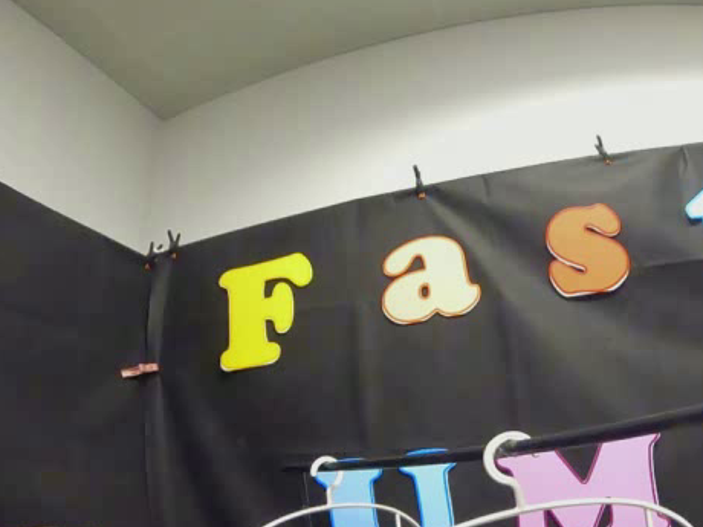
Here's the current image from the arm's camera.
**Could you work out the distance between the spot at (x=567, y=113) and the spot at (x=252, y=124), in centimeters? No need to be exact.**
Estimated: 141 centimeters.

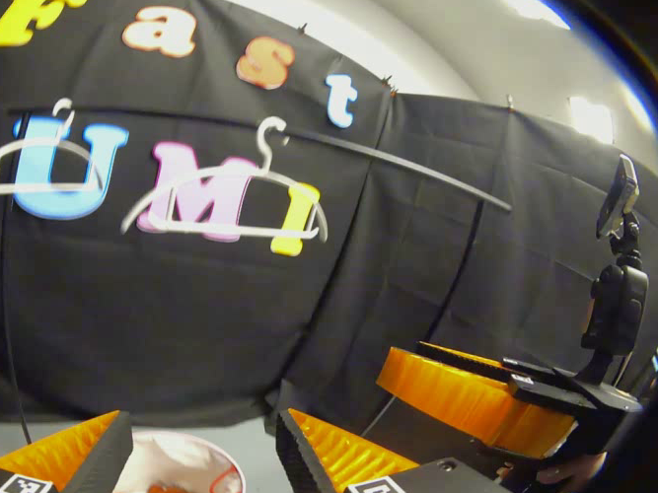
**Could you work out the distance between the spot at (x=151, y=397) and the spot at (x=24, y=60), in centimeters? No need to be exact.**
Estimated: 145 centimeters.

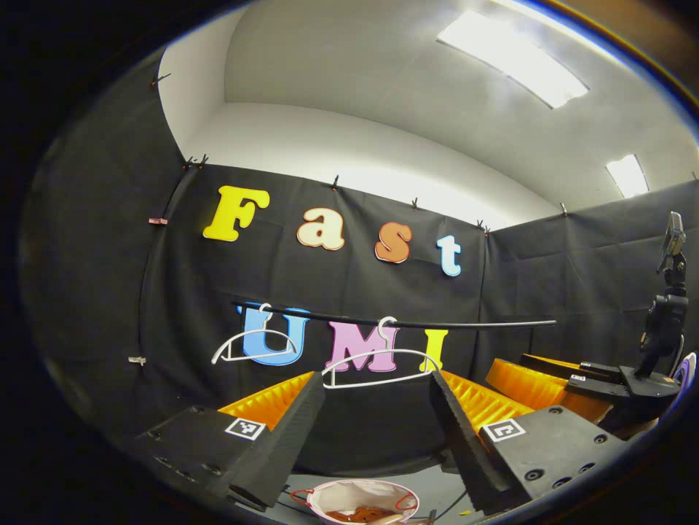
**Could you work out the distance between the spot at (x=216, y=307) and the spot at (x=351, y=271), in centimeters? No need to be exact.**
Estimated: 66 centimeters.

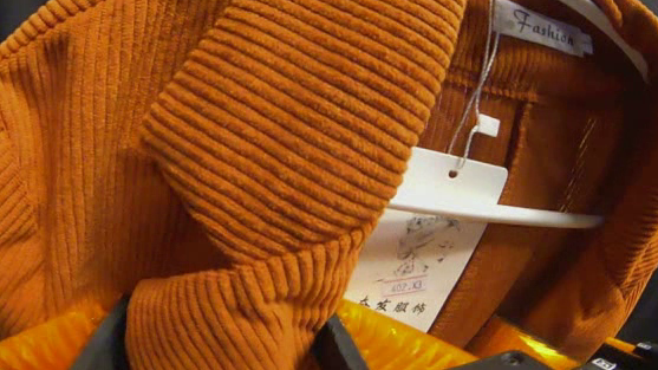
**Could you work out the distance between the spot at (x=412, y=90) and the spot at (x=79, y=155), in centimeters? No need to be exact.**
Estimated: 9 centimeters.

